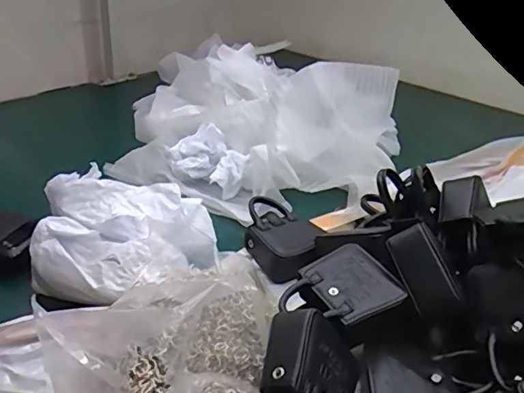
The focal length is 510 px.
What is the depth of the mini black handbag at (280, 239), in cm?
54.1
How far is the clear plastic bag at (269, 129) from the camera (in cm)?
71.8
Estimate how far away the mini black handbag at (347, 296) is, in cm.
41.3
